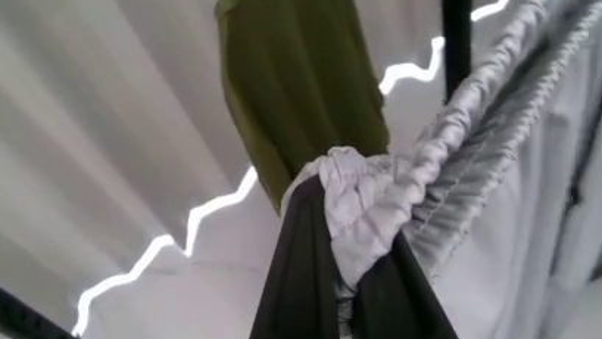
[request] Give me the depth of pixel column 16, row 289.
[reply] Pixel column 16, row 289 sits about 122 cm away.
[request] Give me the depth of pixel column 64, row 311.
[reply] Pixel column 64, row 311 sits about 134 cm away.
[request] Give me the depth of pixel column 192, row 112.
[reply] Pixel column 192, row 112 sits about 129 cm away.
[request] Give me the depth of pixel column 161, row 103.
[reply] Pixel column 161, row 103 sits about 122 cm away.
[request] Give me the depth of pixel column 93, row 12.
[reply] Pixel column 93, row 12 sits about 102 cm away.
